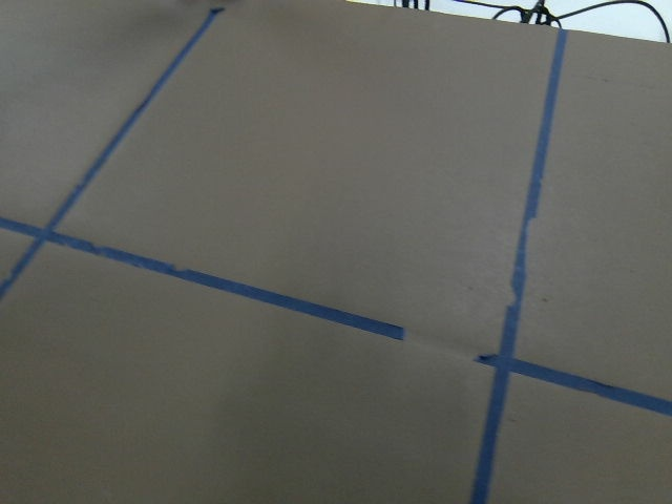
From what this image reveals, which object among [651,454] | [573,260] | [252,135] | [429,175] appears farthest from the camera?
[252,135]

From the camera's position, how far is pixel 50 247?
1.369 feet

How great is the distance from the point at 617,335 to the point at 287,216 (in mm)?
270

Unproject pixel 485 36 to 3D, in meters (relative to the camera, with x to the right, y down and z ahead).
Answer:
(0.163, -0.236, 0.535)

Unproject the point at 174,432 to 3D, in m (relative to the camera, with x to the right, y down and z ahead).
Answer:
(-0.110, 0.123, 0.328)

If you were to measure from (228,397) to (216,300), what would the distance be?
0.078 m

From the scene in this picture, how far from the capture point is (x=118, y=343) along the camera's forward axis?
365 mm

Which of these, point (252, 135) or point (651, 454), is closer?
point (651, 454)

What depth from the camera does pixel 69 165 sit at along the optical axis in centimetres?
46.8

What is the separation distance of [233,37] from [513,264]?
1.336 feet

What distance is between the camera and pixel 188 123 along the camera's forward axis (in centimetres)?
49.0

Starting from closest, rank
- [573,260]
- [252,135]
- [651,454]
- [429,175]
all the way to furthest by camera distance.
1. [651,454]
2. [573,260]
3. [429,175]
4. [252,135]

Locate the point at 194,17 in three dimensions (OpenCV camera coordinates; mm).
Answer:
(-173, -283, 589)

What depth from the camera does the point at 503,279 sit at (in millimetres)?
375

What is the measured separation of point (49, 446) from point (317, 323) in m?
0.200

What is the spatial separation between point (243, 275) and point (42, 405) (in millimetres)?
168

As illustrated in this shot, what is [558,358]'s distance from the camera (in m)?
0.340

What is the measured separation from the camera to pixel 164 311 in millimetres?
378

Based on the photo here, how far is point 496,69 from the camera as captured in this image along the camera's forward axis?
0.504 meters

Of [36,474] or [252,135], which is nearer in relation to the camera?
[36,474]

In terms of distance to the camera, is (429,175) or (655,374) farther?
(429,175)

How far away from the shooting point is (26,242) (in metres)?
0.422

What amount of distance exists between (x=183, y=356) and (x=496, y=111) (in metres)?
0.360
